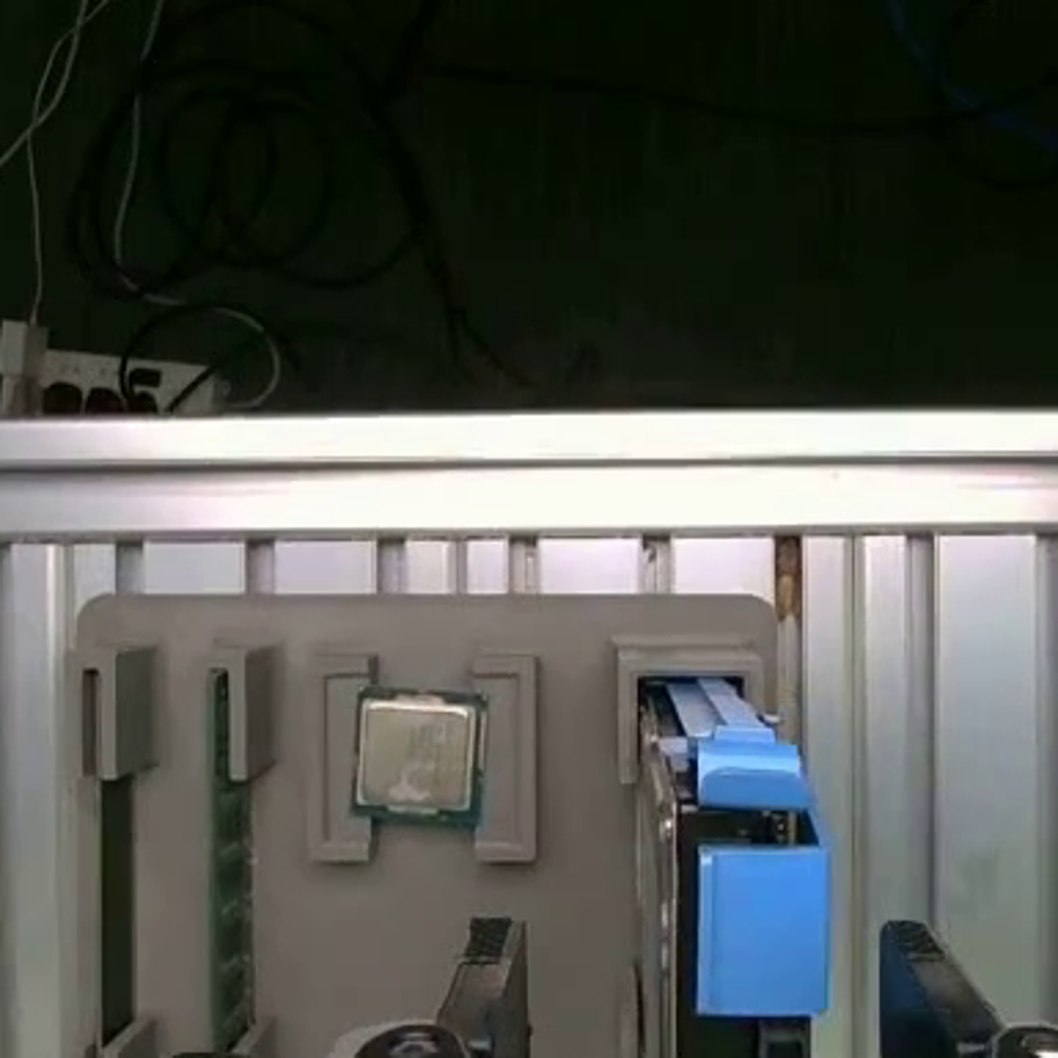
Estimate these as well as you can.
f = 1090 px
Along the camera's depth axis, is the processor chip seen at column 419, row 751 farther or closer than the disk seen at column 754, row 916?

Farther.

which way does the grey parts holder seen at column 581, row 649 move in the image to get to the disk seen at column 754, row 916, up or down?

Down.

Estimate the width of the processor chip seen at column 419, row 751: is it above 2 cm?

Yes.

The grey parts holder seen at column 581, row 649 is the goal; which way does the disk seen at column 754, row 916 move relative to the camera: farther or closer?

Farther.

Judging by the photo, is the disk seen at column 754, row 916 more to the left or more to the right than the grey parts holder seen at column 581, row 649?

Right.

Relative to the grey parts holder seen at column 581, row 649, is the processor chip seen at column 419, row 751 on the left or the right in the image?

Left.

